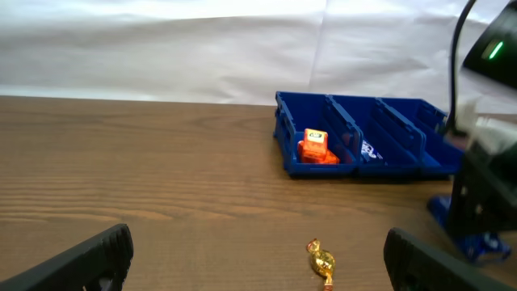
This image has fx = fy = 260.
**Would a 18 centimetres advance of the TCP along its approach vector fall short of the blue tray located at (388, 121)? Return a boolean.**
True

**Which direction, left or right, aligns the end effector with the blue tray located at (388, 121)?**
Right

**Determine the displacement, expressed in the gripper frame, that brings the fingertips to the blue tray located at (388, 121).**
21.1 centimetres right; 8.9 centimetres down; 36.5 centimetres forward

